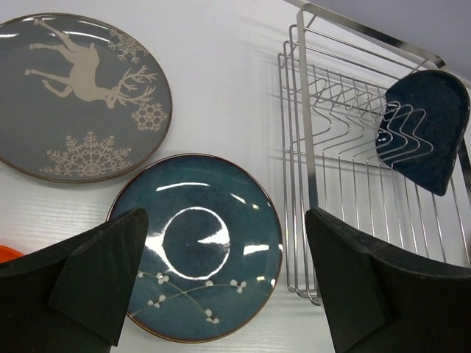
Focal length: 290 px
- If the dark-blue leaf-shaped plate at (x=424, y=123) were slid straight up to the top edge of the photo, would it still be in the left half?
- No.
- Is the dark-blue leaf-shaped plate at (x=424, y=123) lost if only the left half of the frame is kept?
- Yes.
